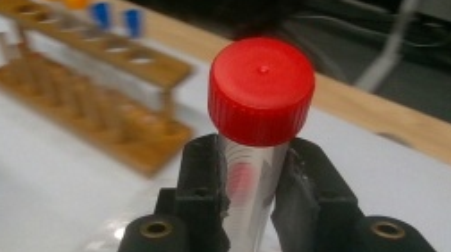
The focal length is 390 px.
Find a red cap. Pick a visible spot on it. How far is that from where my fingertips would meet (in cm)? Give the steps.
Where the fingertips would meet: at (241, 170), depth: about 11.2 cm
Red cap: at (262, 72), depth: about 6.2 cm
Forward = object depth - fingertip depth = 6.2 - 11.2 = -5.0 cm
Right of the fingertips: about -0.1 cm
Down from the fingertips: about -1.9 cm
Total distance = sqrt(forward^2 + right^2 + down^2) = sqrt((-5.0)^2 + (-0.1)^2 + (-1.9)^2) = 5.3 cm
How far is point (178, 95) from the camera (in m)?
0.438
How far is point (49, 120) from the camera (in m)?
0.394
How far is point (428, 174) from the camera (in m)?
0.365
